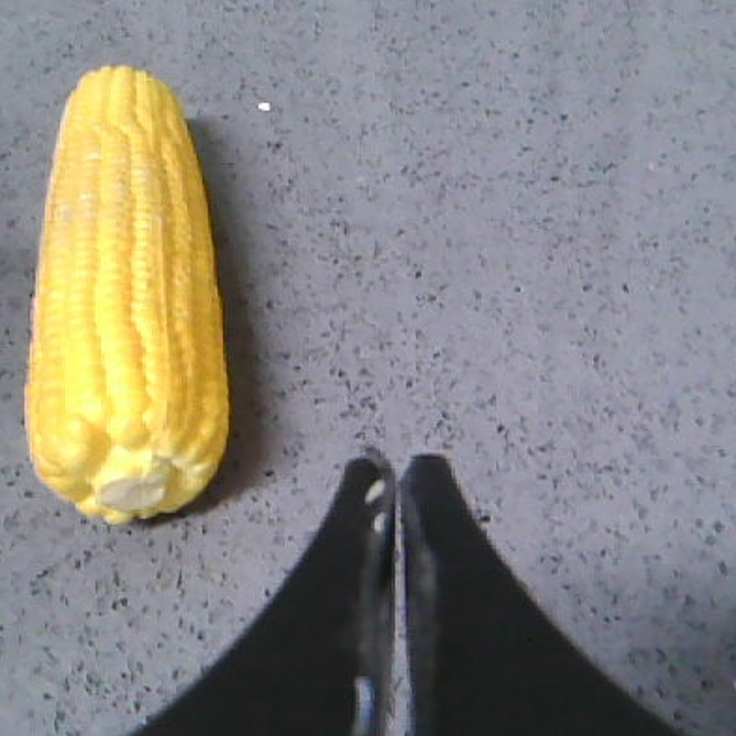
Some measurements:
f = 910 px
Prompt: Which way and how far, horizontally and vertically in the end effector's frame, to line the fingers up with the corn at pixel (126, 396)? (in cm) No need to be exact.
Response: The gripper should go 6 cm left and 3 cm down.

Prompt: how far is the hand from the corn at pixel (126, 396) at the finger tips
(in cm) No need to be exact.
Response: The corn lies roughly 12 cm from the fingertips.

